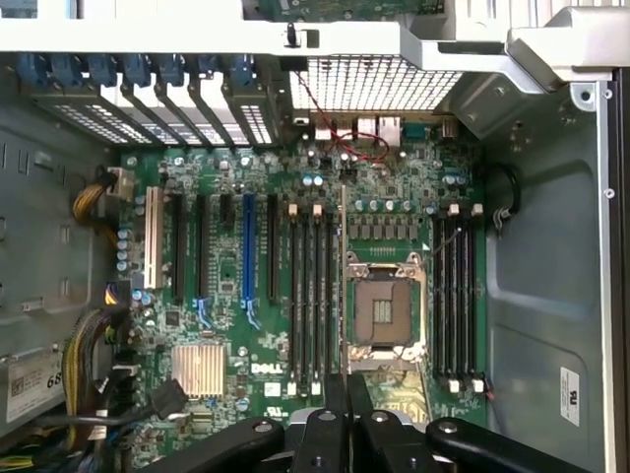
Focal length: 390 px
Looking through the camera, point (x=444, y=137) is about 32.0 cm away.
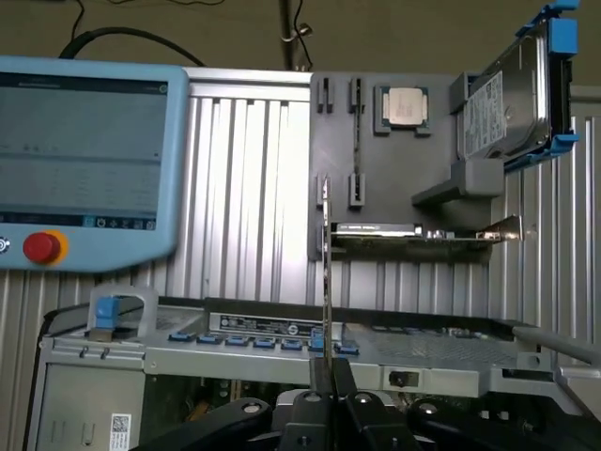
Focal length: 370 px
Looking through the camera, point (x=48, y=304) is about 40.5 cm away.
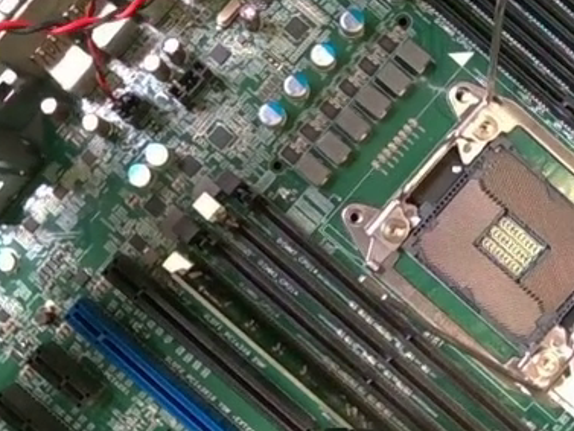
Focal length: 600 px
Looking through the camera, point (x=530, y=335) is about 20.4 cm away.
